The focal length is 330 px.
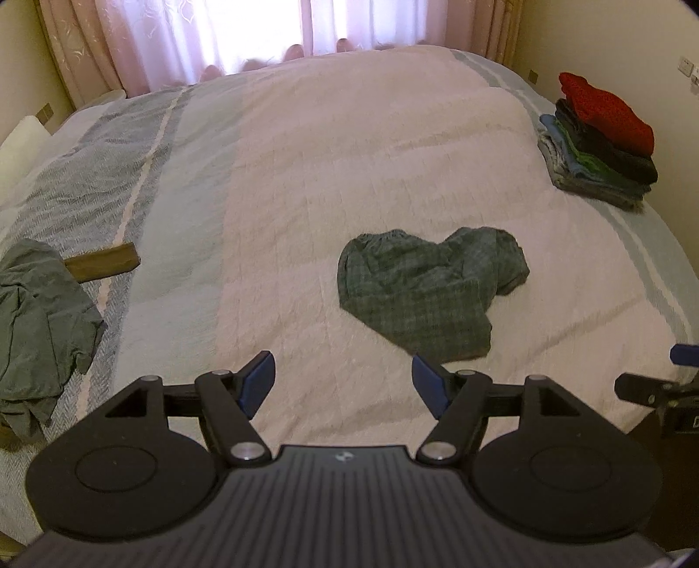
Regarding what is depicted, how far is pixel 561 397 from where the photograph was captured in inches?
2.88

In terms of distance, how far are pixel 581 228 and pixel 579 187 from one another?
0.14m

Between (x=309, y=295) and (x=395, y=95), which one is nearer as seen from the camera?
(x=309, y=295)

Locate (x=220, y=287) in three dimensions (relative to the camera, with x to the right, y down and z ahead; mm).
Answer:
(-208, 13, 527)

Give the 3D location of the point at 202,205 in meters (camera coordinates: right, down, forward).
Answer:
(-0.300, -0.158, 0.640)

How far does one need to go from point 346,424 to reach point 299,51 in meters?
1.76

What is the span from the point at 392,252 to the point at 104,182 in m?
0.71

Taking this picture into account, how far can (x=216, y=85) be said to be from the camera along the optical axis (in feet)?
3.22

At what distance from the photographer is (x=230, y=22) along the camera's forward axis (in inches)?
46.90

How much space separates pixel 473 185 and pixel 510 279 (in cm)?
26.5

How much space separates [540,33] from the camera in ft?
4.60

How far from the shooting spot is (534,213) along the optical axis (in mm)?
608

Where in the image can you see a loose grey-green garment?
(39, 331)

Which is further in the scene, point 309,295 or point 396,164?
point 396,164

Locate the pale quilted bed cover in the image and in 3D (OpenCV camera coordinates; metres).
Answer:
(349,153), at (0.013, -0.292, 0.719)

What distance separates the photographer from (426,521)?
0.138 feet

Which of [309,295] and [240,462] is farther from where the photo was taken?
[309,295]

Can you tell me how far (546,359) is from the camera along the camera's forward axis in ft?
1.40

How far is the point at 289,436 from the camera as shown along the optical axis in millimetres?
389

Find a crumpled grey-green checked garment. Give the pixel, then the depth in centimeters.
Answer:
(419, 288), 46.4 centimeters
